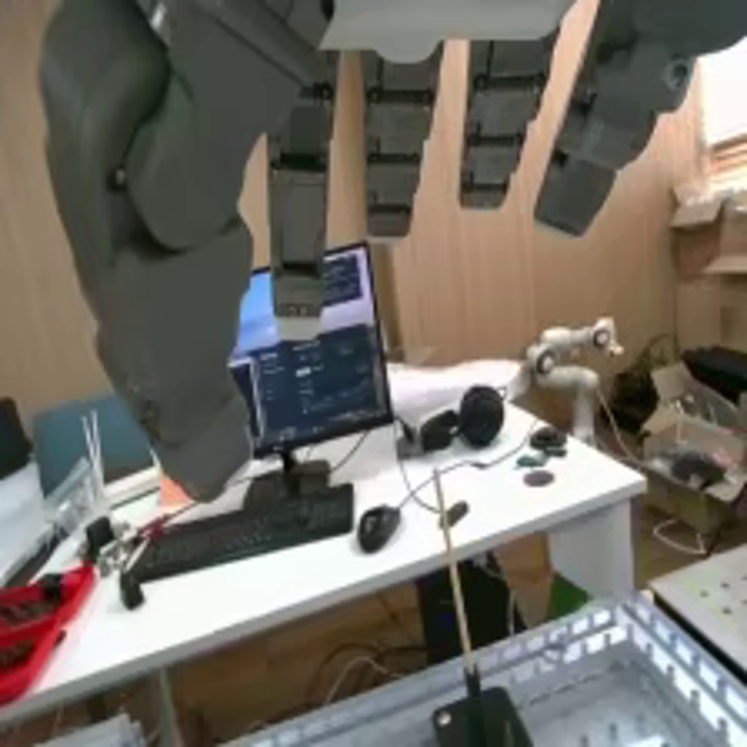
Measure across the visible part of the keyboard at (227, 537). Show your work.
Physical size ≈ 42.8 cm
Edges: (138, 559), (353, 508)
Apparent size = √((353 - 138)² + (559 - 508)²) = 221 px
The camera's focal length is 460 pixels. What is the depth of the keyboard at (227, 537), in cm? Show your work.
Distance = focal length × physical size / apparent size = 460 × 42.8 / 221 = 89.1 cm
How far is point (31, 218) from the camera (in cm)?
249.6
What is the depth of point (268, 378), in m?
1.05
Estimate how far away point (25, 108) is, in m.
2.43
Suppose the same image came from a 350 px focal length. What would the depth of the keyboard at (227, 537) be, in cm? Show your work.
Distance = focal length × physical size / apparent size = 350 × 42.8 / 221 = 67.8 cm
